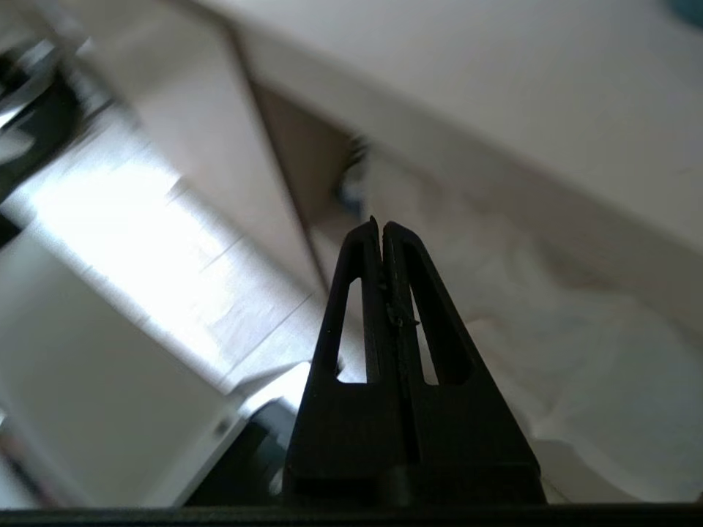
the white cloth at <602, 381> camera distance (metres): 0.667
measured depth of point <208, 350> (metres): 1.382
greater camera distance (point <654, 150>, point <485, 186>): point <485, 186>
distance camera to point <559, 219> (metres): 0.413
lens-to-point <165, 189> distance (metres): 1.749
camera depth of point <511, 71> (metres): 0.450
